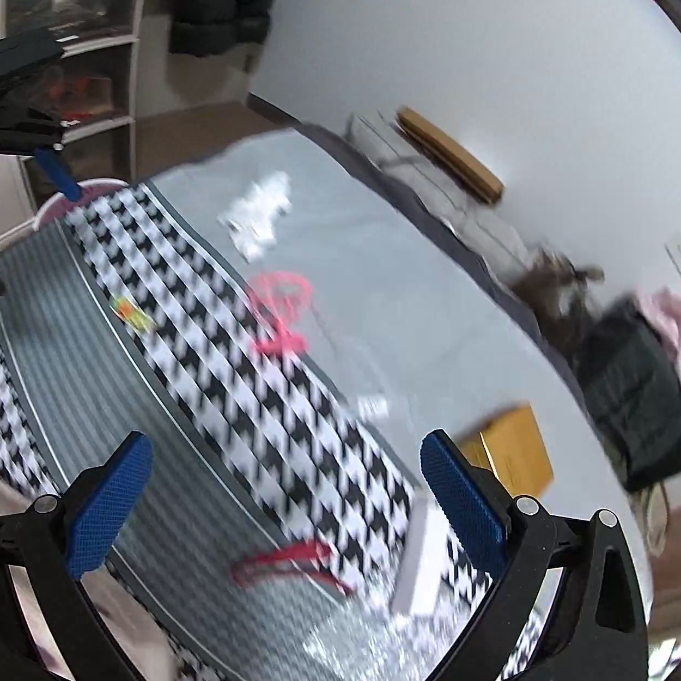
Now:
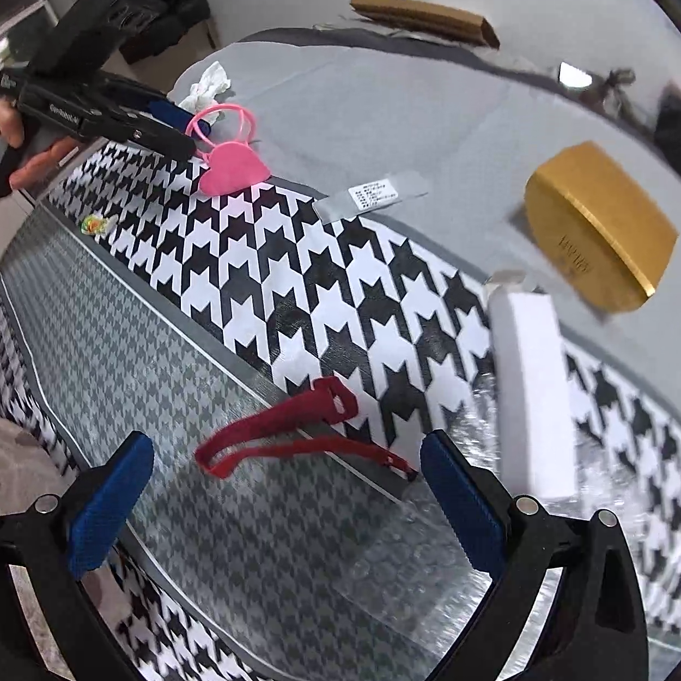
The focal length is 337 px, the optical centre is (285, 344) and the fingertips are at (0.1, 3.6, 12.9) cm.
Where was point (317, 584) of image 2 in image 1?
[290, 645]
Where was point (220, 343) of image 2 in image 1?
[249, 497]
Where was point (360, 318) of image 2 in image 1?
[340, 500]
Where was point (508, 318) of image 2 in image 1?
[422, 518]
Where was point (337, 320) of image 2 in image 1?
[328, 501]
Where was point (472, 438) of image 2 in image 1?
[382, 578]
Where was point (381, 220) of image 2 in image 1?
[371, 431]
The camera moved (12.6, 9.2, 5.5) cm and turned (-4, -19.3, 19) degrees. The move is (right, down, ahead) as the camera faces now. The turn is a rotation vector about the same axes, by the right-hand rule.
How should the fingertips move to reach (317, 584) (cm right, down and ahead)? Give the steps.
In image 1: (290, 645)
Lens distortion: too large to triangulate
Estimated depth ≈ 12.5 cm
Right of the camera ≈ 1.5 cm
Down from the camera ≈ 11.0 cm
From the fingertips = (right, down, depth) - fingertips = (1.5, 11.0, 12.5) - (0.1, 3.6, 12.9) = (1.4, 7.4, -0.4) cm
Would the fingertips close on that exact spot? no
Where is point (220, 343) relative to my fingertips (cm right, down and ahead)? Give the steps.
In image 1: (249, 497)
Lens distortion: small
With the camera's turn undone = (249, 497) rotated by (4, 19.3, -19) degrees = (411, 460)
Parallax in x = 411 - 220 = 191 px
Pixels from centre = 411 - 285 = 126 px
Depth = (focal length * move right - pixels from centre * move ahead) / parallax = (337 * 12.6 - 126 * 5.5) / 191 = (4246.2 - 693) / 191 = 3553.2 / 191 = 18.6 cm
Right of the camera = (x - centre x) * depth / focal length = (220 - 285) * 18.6 / 337 = -3.6 cm
Down from the camera = (y - centre y) * depth / focal length = (343 - 344) * 18.6 / 337 = -0.1 cm
From the fingertips = (right, down, depth) - fingertips = (-3.6, -0.1, 18.6) - (0.1, 3.6, 12.9) = (-3.7, -3.7, 5.7) cm
Would the fingertips close on that exact spot? no
